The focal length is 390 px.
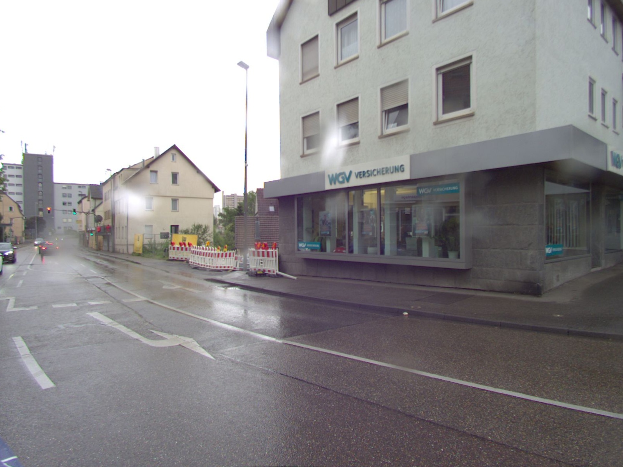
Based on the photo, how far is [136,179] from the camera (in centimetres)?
3973

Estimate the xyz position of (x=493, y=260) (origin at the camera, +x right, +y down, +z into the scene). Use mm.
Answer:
(4413, 637, 9807)

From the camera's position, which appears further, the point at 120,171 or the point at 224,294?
the point at 120,171

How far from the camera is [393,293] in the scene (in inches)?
410

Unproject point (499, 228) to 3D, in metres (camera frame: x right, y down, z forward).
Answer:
(4.52, -0.12, 9.71)

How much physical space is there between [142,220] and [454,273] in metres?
36.7

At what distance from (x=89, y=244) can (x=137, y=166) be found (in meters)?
30.0

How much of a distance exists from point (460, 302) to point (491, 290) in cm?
152

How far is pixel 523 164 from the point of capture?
9128 mm

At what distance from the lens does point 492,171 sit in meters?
9.77

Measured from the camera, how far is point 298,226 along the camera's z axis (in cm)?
1475

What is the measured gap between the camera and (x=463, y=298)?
1000cm

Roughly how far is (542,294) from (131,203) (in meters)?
39.0

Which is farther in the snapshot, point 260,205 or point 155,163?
point 260,205

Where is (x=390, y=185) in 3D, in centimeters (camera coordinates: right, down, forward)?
(230, -138, 1157)

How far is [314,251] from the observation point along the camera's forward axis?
14.1 metres

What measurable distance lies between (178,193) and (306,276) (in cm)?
3165

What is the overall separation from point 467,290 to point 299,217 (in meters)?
6.70

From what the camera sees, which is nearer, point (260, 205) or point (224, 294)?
point (224, 294)

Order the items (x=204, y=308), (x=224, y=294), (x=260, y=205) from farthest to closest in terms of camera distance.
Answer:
(x=260, y=205) > (x=204, y=308) > (x=224, y=294)

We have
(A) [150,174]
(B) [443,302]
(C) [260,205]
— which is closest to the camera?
(B) [443,302]

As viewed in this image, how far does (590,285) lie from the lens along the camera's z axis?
9.75m

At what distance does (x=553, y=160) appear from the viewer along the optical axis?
28.7 ft
